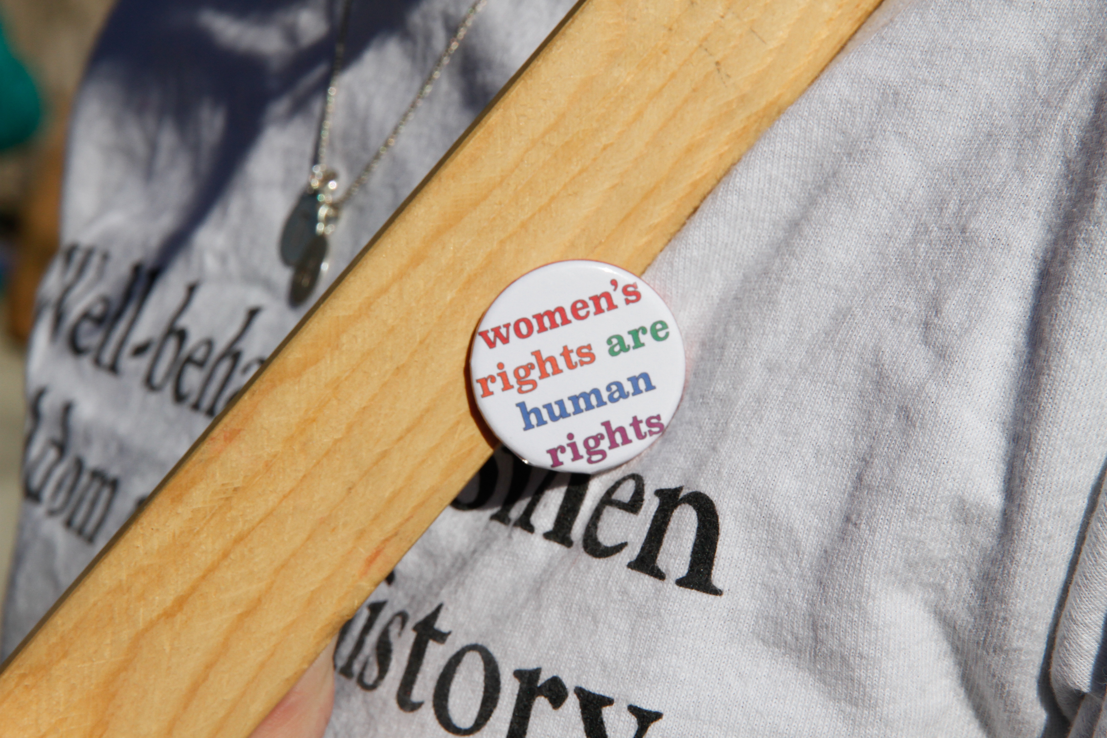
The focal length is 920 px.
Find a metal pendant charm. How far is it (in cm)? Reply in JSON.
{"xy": [300, 228], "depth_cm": 19.2}
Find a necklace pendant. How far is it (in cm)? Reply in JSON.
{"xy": [309, 235], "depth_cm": 19.0}
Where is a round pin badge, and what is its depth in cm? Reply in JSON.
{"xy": [578, 366], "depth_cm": 13.4}
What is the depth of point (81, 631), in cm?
12.4
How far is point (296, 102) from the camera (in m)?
0.207
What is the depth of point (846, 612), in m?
0.128
